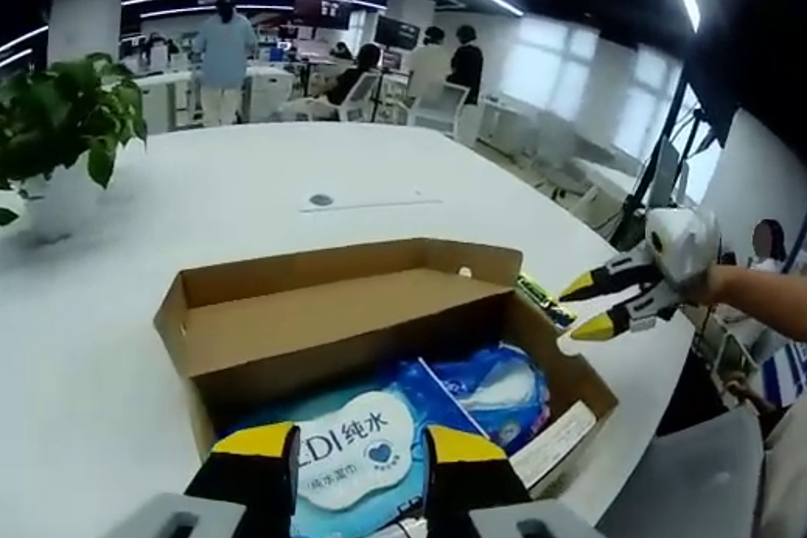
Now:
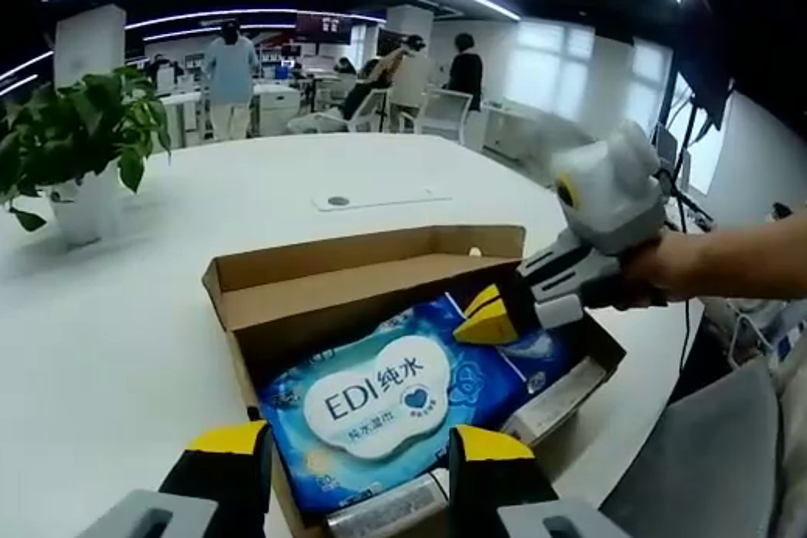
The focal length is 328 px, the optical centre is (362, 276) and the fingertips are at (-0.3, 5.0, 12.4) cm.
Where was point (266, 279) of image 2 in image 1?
[236, 294]
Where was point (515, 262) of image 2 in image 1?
[508, 292]
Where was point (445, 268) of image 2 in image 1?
[430, 296]
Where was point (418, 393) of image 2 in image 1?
[382, 448]
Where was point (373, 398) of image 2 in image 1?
[337, 450]
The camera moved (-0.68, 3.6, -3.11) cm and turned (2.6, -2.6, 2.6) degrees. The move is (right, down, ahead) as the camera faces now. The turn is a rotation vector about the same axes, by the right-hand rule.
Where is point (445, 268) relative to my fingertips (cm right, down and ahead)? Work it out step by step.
Same point in image 1: (430, 296)
Lens distortion: small
Corrected for the turn = (430, 296) rotated by (-2.6, 2.6, -2.6) degrees = (447, 308)
Parallax in y = 308 - 268 = 40 px
Pixels from centre = 308 - 276 = 32 px
Depth = (focal length * move down - pixels from centre * move ahead) / parallax = (328 * 3.6 - 32 * (-3.11)) / 40 = (1180.8 - (-99.52)) / 40 = 1280.32 / 40 = 32.0 cm
Right of the camera ≈ 8.3 cm
Down from the camera ≈ -0.9 cm
From the fingertips = (right, down, depth) - fingertips = (8.3, -0.9, 32.0) - (-0.3, 5.0, 12.4) = (8.6, -5.9, 19.6) cm
Would closing now pinch that exact spot? no
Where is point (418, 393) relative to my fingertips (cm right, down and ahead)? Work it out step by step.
Same point in image 1: (382, 448)
Lens distortion: too large to triangulate
Depth by eye ≈ 21.8 cm
Right of the camera ≈ 3.9 cm
Down from the camera ≈ 8.2 cm
From the fingertips = (right, down, depth) - fingertips = (3.9, 8.2, 21.8) - (-0.3, 5.0, 12.4) = (4.2, 3.2, 9.4) cm
Would closing now pinch that exact spot? no
